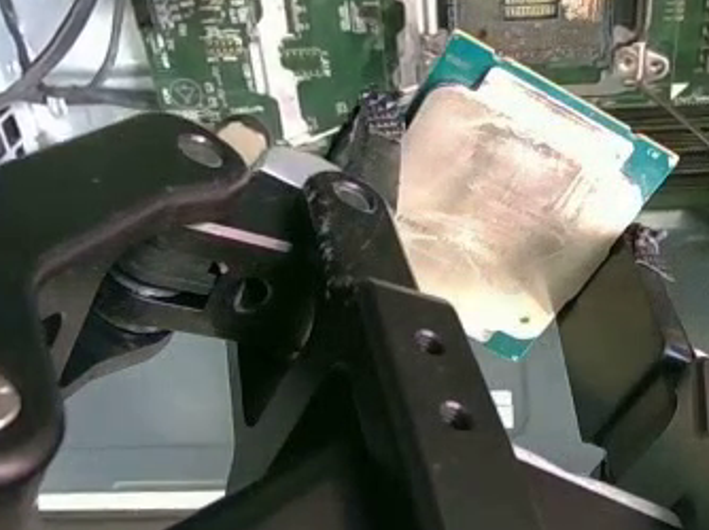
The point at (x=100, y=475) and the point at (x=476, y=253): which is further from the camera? The point at (x=100, y=475).
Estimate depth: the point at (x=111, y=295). About 10.2 cm.
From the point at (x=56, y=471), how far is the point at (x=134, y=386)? About 4.3 cm.
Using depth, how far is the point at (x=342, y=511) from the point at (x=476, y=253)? About 8.2 cm.
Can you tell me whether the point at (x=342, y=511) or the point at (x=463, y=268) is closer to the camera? The point at (x=342, y=511).
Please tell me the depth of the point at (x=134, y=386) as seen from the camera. About 29.0 cm.
